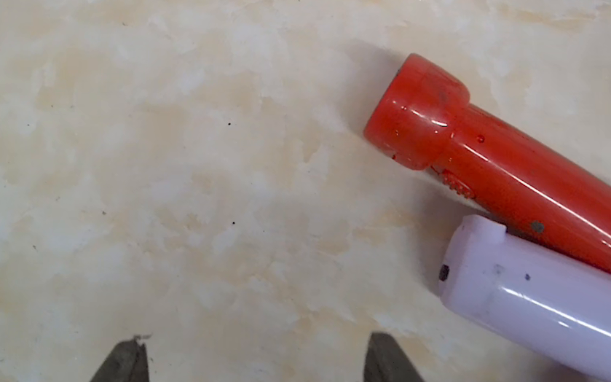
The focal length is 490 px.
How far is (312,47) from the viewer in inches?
10.62

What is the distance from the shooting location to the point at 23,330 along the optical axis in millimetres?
201

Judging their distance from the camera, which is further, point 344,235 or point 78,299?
point 344,235

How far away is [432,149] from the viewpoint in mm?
221

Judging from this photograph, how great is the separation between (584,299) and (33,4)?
29.8 centimetres

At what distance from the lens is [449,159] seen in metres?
0.223

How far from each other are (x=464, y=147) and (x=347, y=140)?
0.056 metres

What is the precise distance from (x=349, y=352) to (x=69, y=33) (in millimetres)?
210

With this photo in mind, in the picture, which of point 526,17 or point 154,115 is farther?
point 526,17

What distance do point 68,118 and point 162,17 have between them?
7.8 cm

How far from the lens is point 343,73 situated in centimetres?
26.5

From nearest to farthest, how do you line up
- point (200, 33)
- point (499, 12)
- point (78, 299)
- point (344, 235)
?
point (78, 299) → point (344, 235) → point (200, 33) → point (499, 12)

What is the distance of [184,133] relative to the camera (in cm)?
24.1

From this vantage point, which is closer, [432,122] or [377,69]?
[432,122]

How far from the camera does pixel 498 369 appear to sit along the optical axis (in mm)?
222

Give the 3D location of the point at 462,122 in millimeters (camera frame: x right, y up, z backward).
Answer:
(67, 30, -220)

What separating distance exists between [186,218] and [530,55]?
0.681ft

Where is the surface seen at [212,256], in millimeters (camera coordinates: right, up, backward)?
(-42, -26, -222)

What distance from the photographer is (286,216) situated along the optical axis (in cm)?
23.3

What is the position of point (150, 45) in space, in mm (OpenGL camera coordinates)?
(-87, 76, -258)

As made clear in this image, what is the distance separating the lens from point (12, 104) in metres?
0.234

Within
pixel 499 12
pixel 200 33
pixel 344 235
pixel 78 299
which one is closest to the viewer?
pixel 78 299

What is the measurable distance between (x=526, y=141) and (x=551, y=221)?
0.032 m
